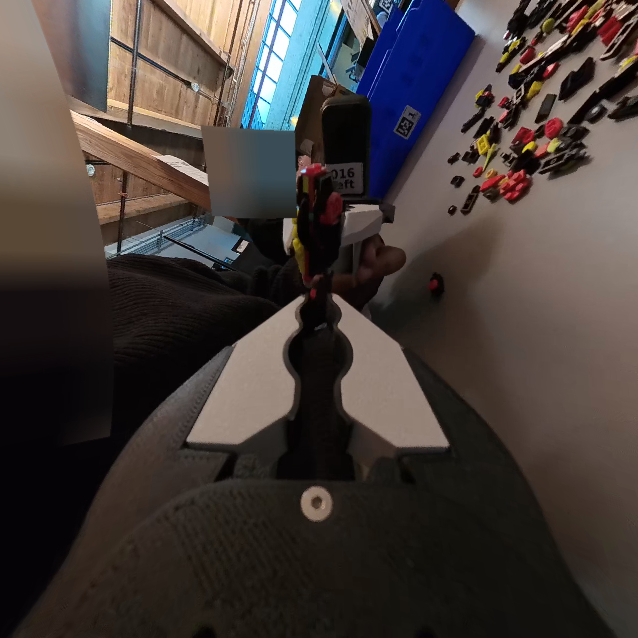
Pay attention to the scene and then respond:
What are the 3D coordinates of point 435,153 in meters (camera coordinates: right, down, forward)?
(0.157, -0.225, 0.363)

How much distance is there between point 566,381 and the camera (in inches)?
4.39

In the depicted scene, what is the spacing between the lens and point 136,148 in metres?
1.81

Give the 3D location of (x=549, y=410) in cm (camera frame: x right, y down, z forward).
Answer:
(9.8, 3.9, 11.3)

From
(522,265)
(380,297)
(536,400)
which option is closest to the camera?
(536,400)

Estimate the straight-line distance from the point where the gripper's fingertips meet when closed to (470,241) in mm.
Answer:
141

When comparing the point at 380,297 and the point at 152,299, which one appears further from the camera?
the point at 380,297

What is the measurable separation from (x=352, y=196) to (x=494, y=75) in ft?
0.67

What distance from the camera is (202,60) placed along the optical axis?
14.472ft

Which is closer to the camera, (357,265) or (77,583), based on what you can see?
(77,583)

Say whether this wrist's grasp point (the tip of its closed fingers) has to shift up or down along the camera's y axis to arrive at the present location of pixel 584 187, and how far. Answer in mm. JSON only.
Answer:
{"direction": "up", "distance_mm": 54}

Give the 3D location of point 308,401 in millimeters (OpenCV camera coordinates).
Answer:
(-9, 68, 222)

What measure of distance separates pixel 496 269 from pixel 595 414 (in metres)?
0.10

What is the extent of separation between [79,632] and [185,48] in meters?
6.01

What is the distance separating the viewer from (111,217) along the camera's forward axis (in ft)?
11.84

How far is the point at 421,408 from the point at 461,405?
0.037 ft

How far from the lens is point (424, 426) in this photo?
6.8 centimetres

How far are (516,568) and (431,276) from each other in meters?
0.21

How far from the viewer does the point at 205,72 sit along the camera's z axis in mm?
4603

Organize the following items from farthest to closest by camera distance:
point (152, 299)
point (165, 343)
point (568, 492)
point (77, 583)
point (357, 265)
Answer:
point (152, 299) → point (165, 343) → point (357, 265) → point (568, 492) → point (77, 583)

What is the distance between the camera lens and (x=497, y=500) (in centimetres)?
5.4

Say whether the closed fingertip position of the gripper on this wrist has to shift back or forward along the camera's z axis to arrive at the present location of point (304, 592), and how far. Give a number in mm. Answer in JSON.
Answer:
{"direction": "back", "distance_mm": 113}

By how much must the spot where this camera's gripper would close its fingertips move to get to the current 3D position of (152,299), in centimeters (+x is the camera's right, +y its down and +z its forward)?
(-16.8, -0.5, 11.8)

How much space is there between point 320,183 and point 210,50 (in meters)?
6.17

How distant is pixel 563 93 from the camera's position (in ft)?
0.57

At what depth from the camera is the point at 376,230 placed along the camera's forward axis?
7.58 inches

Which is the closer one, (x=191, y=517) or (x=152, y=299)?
(x=191, y=517)
